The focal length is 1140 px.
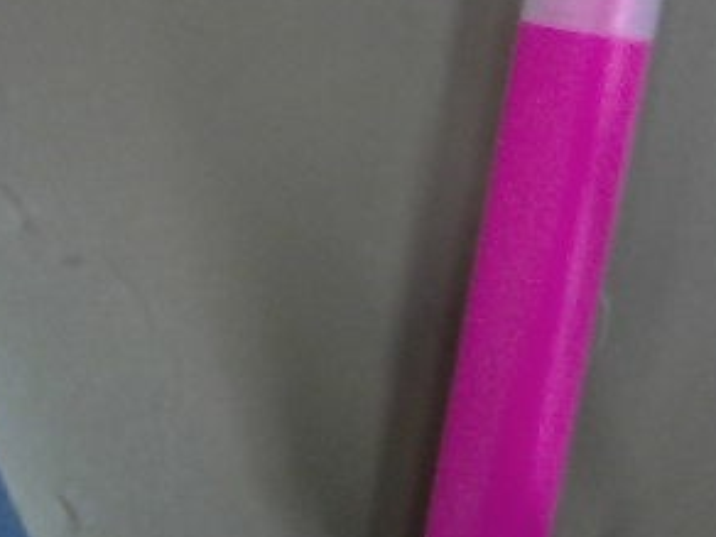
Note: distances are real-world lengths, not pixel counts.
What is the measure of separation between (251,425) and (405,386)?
0.066 feet

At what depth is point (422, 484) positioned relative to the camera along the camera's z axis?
0.493 ft

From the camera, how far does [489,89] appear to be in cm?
13.6

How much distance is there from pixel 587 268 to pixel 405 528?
0.045 metres

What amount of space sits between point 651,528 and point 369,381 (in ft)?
0.147

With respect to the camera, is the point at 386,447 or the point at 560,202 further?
the point at 386,447

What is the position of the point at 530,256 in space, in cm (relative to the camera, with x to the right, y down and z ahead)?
(2.0, -0.1, 12.9)

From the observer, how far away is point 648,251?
143 mm

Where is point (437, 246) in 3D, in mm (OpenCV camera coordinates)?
(10, -3, 141)

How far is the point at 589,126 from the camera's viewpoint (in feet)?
0.413

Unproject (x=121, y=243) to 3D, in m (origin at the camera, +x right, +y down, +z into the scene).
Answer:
(-0.028, -0.003, 0.138)

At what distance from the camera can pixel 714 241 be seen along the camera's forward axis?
0.144 m

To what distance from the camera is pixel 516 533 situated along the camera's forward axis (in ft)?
0.449

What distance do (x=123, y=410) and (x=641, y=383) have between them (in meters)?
0.066

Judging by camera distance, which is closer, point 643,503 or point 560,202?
point 560,202

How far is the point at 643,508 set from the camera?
15.4 cm

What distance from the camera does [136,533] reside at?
14.9cm

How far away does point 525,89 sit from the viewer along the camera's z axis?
0.419 ft

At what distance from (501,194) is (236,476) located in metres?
0.051
